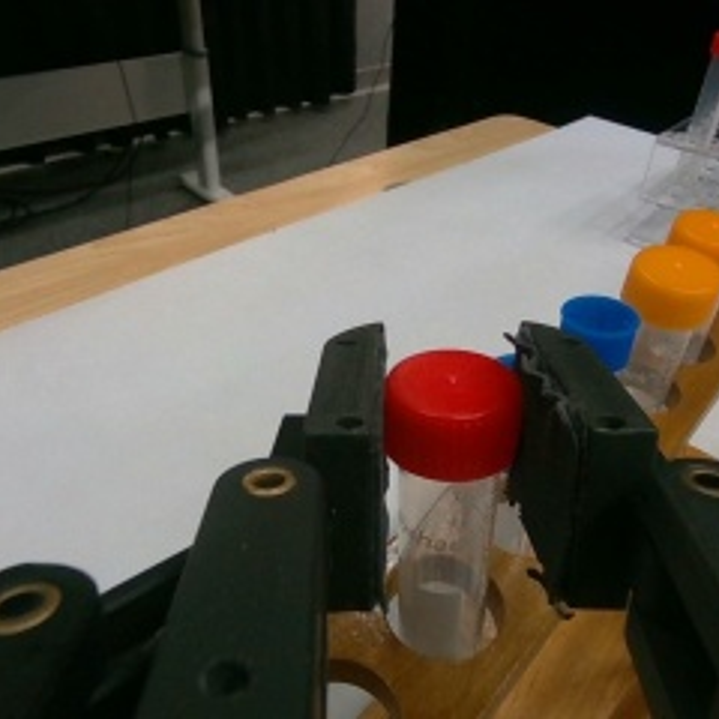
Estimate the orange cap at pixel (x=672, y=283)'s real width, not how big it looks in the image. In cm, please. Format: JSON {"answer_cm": 1.9}
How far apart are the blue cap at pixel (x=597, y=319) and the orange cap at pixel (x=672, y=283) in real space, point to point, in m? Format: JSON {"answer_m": 0.023}
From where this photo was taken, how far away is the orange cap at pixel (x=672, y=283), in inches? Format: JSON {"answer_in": 5.8}
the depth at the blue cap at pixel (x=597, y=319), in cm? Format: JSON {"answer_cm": 13.7}
